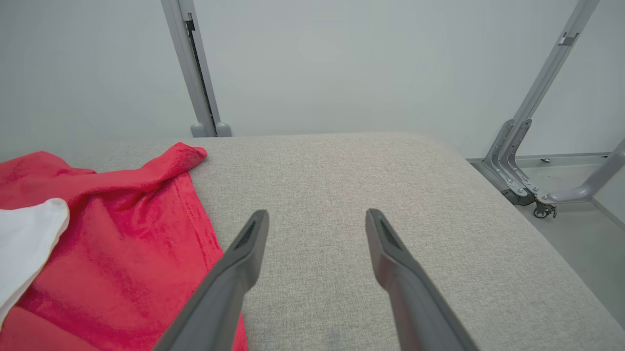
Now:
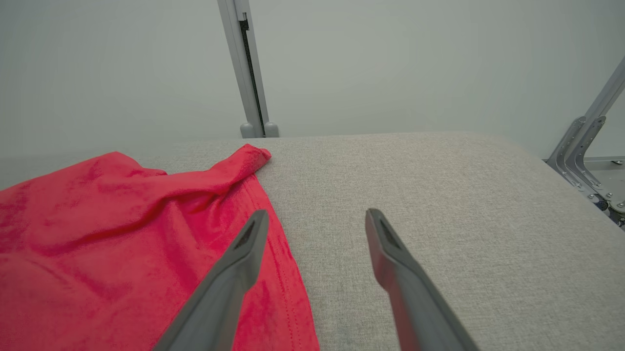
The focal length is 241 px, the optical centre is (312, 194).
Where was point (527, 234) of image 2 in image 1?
[432, 220]
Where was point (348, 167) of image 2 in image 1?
[283, 165]
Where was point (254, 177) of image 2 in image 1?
[186, 175]
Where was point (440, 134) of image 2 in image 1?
[374, 135]
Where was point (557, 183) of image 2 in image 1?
[468, 176]
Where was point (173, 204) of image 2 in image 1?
[97, 201]
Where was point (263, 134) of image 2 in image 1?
[215, 134]
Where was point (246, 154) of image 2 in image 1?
[177, 152]
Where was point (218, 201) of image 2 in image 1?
[145, 198]
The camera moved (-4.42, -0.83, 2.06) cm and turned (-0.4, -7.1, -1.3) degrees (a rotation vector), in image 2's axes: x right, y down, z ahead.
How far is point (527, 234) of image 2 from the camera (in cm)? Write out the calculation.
In image 1: (432, 220)
Lens distortion: too large to triangulate
Estimated depth ≈ 22.5 cm
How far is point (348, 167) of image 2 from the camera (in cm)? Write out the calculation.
In image 1: (283, 165)
Lens distortion: small
With the camera's turn undone = (283, 165) rotated by (0.4, 7.1, 1.3) degrees = (314, 163)
Parallax in x = 314 − 348 = -34 px
Pixels from centre = 314 − 312 = 2 px
Depth = (focal length × move right − pixels from centre × move ahead) / parallax = (241 × (-4.42) − 2 × 2.06) / (-34) = (-1065.22 − 4.12) / (-34) = -1069.34 / (-34) = 31.5 cm
